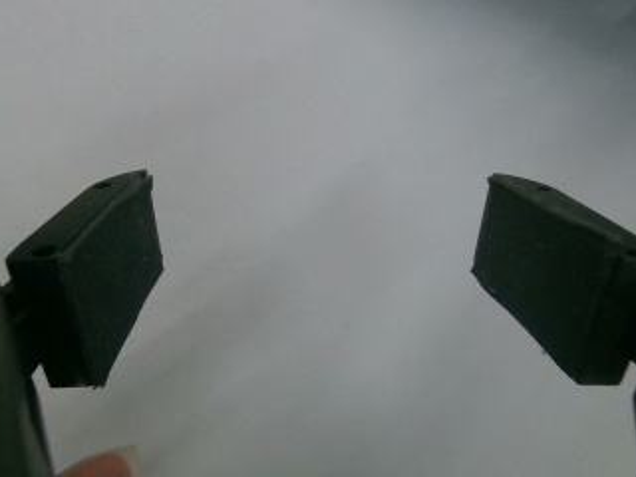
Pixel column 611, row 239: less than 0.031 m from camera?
no
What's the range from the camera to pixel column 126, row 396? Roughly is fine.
0.13 m
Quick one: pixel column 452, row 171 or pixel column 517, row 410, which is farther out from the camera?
pixel column 452, row 171
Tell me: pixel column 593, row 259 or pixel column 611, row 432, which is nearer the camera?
pixel column 593, row 259
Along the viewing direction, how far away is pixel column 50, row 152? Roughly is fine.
0.15 m
